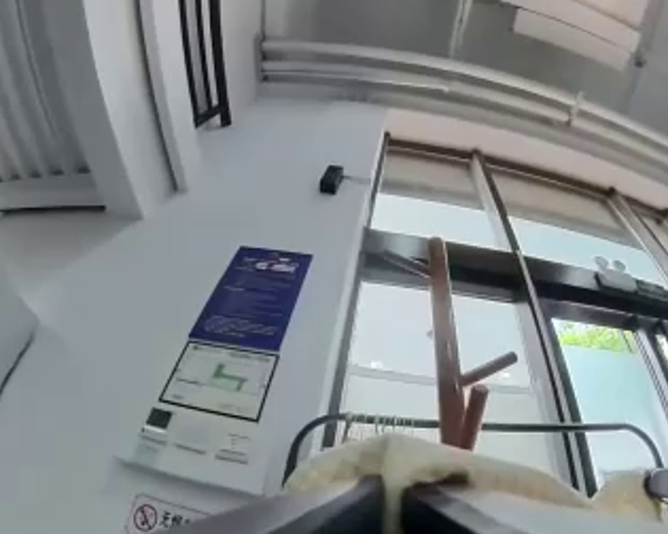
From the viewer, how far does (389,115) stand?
308.1 centimetres

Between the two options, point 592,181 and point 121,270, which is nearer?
point 121,270

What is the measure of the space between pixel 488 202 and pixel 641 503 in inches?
98.89

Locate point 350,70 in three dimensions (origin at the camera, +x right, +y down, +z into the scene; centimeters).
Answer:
(11.7, -195.1, 302.5)

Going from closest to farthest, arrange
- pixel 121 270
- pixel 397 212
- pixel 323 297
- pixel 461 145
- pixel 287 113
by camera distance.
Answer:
pixel 323 297 → pixel 121 270 → pixel 397 212 → pixel 287 113 → pixel 461 145

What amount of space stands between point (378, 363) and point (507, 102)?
119.94 inches

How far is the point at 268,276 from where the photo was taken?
1175mm

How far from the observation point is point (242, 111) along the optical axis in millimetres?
2815

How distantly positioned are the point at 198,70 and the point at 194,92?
0.16m

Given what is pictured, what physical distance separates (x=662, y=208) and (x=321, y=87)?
14.097 ft

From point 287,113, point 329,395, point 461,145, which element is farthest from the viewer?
point 461,145

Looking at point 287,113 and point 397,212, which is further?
point 287,113

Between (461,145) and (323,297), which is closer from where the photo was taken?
(323,297)

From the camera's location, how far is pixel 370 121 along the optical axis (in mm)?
2619

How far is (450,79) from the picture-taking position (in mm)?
2933

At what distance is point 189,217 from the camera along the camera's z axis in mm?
1505

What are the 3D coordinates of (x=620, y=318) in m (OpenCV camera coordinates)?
(1.709, 0.255, 1.449)

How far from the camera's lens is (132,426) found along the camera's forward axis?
0.75m

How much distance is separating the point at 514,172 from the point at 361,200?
245.5 centimetres

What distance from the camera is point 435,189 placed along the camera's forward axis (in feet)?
8.77

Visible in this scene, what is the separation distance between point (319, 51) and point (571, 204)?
2.97m

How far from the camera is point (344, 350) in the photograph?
4.071 ft

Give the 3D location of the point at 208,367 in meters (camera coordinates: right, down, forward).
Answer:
(-0.369, 0.281, 0.888)
